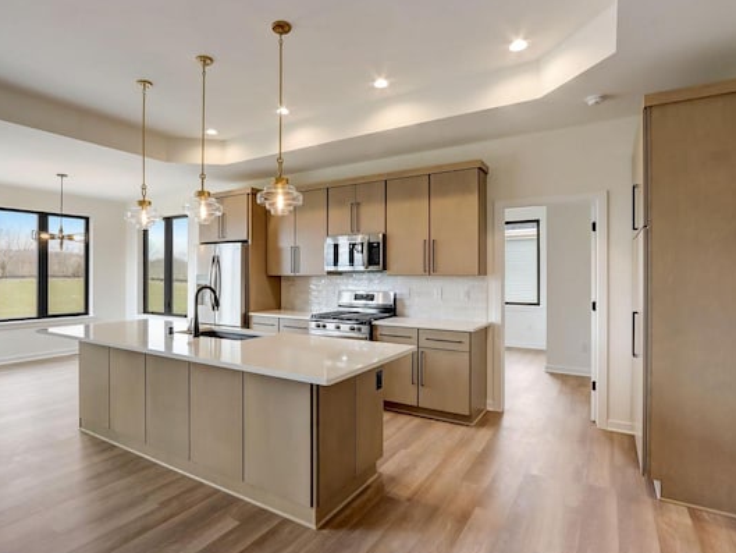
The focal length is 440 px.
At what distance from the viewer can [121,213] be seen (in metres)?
7.49

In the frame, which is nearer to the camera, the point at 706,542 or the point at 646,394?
the point at 706,542

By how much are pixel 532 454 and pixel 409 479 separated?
1038mm

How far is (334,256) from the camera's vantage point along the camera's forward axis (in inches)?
190

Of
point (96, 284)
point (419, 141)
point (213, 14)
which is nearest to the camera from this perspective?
point (213, 14)

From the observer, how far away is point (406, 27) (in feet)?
9.04

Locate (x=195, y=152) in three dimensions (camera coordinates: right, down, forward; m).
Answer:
(-2.03, -1.45, 4.97)

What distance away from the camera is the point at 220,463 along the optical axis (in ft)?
8.64

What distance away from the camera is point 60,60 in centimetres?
302

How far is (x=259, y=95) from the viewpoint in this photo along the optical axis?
3785mm

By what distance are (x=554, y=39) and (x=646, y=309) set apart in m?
1.85

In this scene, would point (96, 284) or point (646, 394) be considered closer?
point (646, 394)

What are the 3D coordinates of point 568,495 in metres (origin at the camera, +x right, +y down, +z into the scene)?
(1.20, 1.32, 2.74)

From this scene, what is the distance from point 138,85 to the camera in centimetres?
346

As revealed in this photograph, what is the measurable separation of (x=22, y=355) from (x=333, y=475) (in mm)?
6257

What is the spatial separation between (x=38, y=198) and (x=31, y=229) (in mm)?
483

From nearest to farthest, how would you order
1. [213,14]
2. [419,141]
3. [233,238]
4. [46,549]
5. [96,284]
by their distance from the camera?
1. [46,549]
2. [213,14]
3. [419,141]
4. [233,238]
5. [96,284]

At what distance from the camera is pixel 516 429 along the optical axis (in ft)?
12.6

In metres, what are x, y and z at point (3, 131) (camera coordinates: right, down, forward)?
(-3.26, -1.29, 3.68)

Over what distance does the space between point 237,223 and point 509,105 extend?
341 centimetres

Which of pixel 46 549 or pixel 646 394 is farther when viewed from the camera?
pixel 646 394

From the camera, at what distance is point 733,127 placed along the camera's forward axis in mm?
2472

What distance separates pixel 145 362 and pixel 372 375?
63.9 inches
